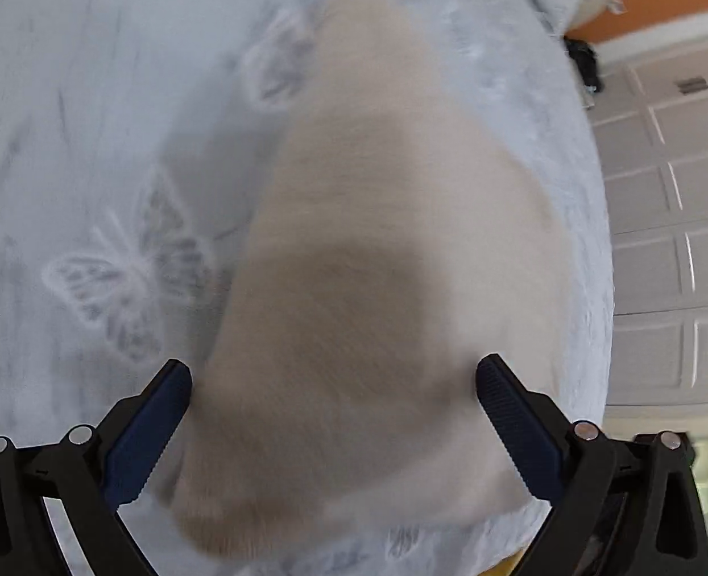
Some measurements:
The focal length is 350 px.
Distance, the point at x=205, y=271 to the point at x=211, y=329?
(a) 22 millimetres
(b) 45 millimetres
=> a
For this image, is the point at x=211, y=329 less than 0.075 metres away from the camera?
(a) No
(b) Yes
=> a
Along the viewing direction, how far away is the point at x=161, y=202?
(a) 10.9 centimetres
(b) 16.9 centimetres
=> a
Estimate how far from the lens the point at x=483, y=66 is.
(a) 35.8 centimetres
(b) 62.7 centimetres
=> a
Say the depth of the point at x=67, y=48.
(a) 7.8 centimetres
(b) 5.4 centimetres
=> a
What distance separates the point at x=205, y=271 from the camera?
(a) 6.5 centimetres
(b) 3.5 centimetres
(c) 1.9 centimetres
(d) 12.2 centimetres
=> d
